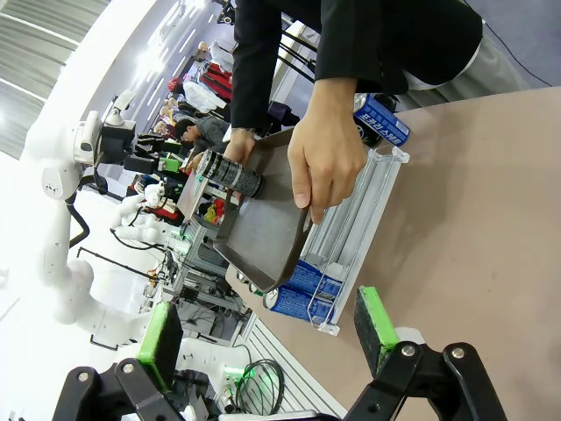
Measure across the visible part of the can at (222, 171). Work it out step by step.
Real size: about 14.1 cm
Edges: (201, 161), (259, 190)
Size in the image = sqrt((259 - 201)^2 + (190 - 161)^2) = 65 px
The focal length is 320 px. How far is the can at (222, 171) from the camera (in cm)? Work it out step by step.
Distance = focal length * real size / size in the image = 320 * 14.1 / 65 = 69.4 cm
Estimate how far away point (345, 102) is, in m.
0.39
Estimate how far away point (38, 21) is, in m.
2.48
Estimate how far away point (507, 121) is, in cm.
40.5
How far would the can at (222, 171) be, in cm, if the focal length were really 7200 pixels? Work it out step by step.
Distance = focal length * real size / size in the image = 7200 * 14.1 / 65 = 1561.8 cm
